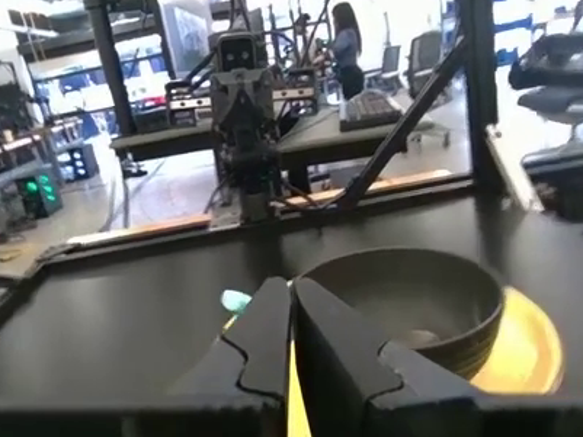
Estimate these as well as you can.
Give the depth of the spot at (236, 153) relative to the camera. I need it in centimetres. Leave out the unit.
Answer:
69.8
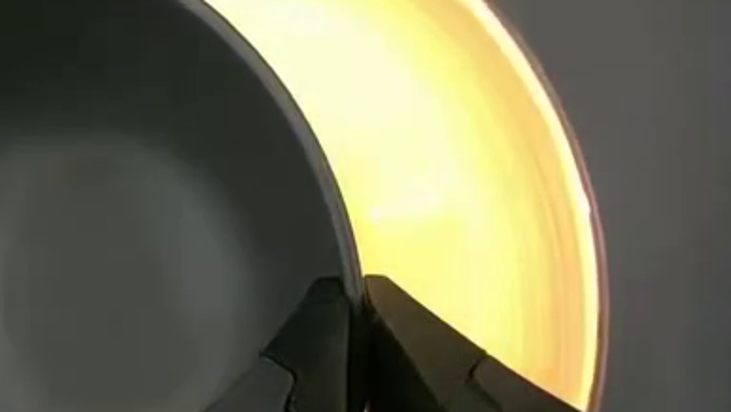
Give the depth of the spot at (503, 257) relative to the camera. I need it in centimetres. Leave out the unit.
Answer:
18.3
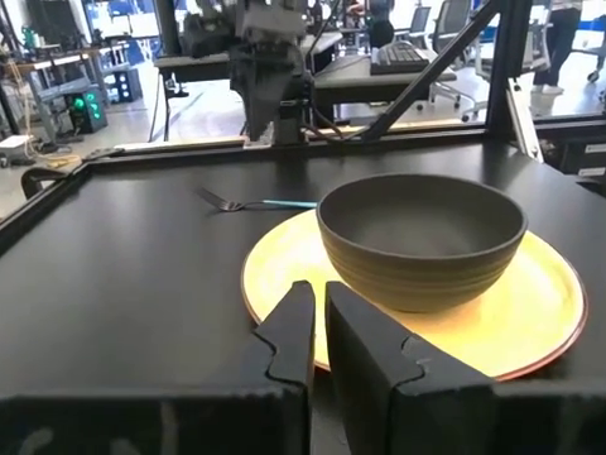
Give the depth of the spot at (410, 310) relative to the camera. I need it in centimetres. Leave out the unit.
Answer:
30.7
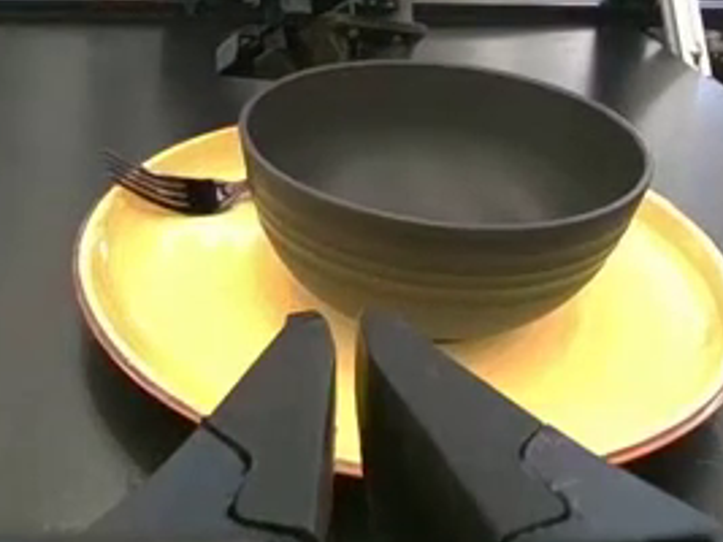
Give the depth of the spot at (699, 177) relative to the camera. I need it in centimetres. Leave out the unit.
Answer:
49.1
